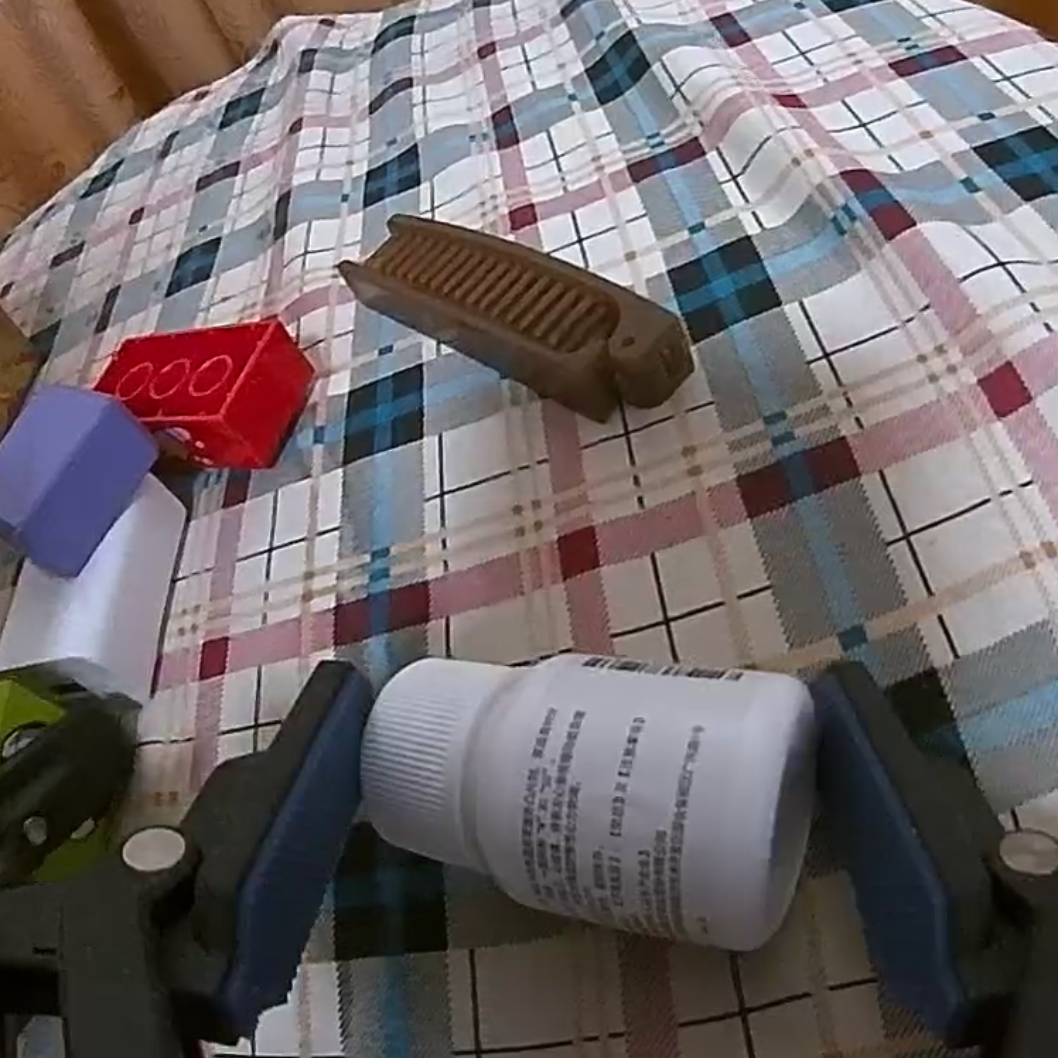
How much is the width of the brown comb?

Approx. 1.1in.

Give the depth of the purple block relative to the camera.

Approx. 6.3in.

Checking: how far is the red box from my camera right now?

Approx. 7.6in.

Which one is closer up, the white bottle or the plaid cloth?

The white bottle.

